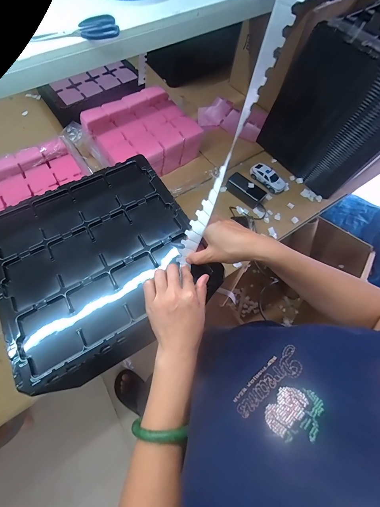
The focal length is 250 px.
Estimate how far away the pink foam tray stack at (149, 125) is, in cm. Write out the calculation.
Edge pixels: (100, 157), (195, 122)
Actual size ~ 36.2 cm
Size in pixels = sqrt((195 - 100)**2 + (157 - 122)**2) = 101 px
Distance from the camera = focal length * actual size / size in pixels = 250 * 36.2 / 101 = 89.6 cm
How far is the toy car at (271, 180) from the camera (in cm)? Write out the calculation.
Edge pixels: (252, 165), (284, 190)
Actual size ~ 14.3 cm
Size in pixels = sqrt((284 - 252)**2 + (190 - 165)**2) = 41 px
Distance from the camera = focal length * actual size / size in pixels = 250 * 14.3 / 41 = 87.2 cm
